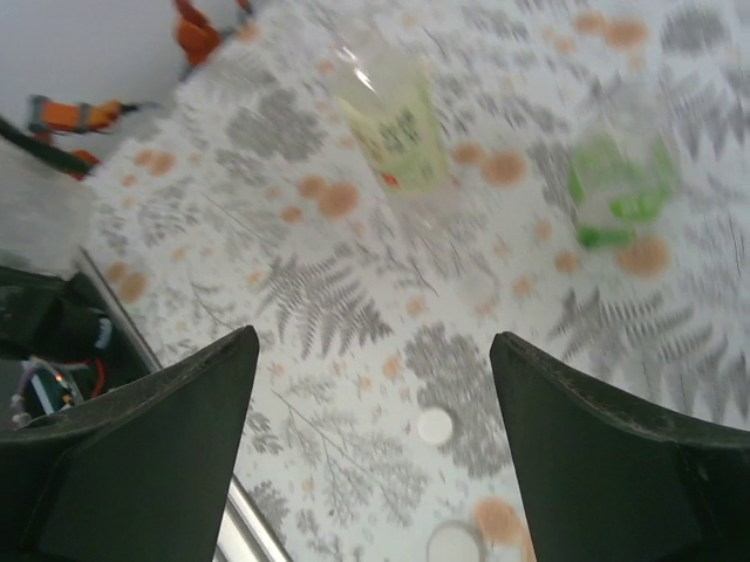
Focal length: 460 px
Compared with the jaws, the yellowish bottle is off to the right.
The approach depth from the fingertips to the white cap is about 0.064 metres.
Compared with the fingertips, the white cap sits off to the side by 0.047 metres to the right.
